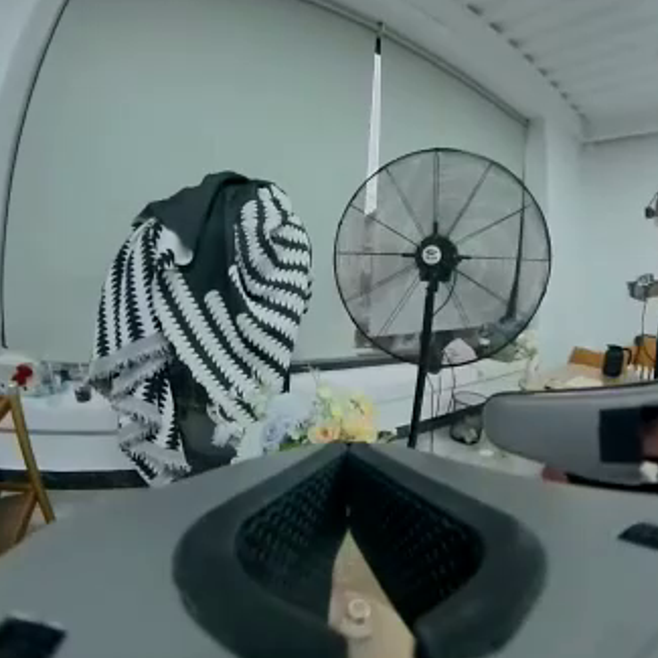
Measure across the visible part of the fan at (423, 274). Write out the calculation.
Real size ≈ 72.3 cm
Edges: (349, 205), (502, 347)
Size in pixels = √((502 − 349)² + (347 − 205)²) = 209 px
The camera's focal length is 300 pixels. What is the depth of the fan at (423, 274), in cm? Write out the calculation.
Distance from the camera = focal length × real size / size in pixels = 300 × 72.3 / 209 = 103.8 cm
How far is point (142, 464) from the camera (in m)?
0.641
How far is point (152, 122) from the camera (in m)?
1.092
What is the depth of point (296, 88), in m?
1.364
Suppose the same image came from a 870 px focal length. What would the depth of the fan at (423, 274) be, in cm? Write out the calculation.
Distance from the camera = focal length × real size / size in pixels = 870 × 72.3 / 209 = 301.0 cm
